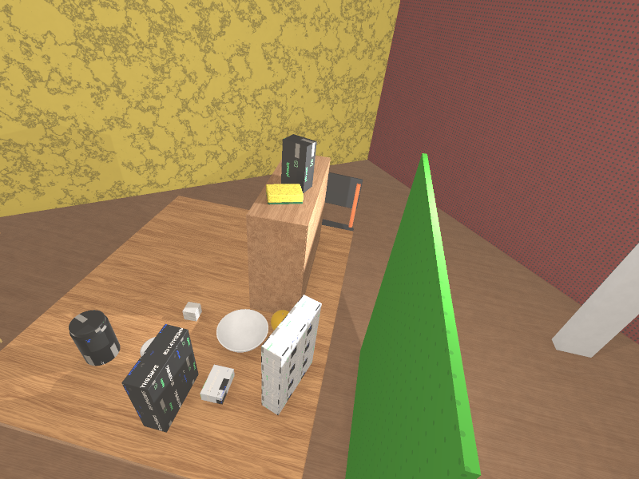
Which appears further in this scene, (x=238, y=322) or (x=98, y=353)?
(x=238, y=322)

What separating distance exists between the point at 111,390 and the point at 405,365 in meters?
0.782

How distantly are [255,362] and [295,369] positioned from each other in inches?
7.41

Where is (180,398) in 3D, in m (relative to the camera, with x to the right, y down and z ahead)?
(-0.359, 0.410, 0.829)

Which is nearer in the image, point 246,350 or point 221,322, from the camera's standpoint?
point 246,350

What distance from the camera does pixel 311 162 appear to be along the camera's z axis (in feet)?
3.230

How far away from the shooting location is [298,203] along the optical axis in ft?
3.153

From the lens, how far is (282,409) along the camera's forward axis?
86.5 cm

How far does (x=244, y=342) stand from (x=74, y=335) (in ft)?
1.438

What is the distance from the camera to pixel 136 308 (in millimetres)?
1073

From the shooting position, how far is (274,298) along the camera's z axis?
1.072 meters

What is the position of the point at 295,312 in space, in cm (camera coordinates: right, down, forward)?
(-5.8, 17.9, 78.8)

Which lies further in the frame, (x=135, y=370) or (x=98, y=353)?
(x=98, y=353)

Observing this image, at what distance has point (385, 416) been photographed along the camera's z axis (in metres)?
0.949

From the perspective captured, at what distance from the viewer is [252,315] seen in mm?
1061

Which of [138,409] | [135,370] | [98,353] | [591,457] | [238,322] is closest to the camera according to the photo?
[135,370]

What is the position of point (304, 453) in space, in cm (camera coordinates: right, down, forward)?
(-3.6, 52.4, 79.0)

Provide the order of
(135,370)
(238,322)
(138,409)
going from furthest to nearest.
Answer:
(238,322) → (138,409) → (135,370)

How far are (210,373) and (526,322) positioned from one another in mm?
2465

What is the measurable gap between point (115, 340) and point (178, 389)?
0.876 feet

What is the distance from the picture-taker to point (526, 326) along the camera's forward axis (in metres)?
2.427

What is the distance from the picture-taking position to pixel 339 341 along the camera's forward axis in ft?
7.051

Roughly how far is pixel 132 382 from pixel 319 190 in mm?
705
